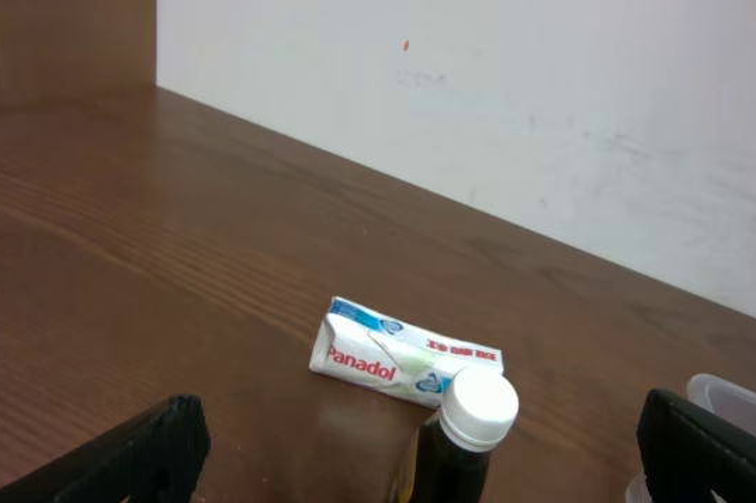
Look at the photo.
Operator: Would you mind estimating how wide the white cap is? Report lengths in cm. Number only.
Robot: 2.9
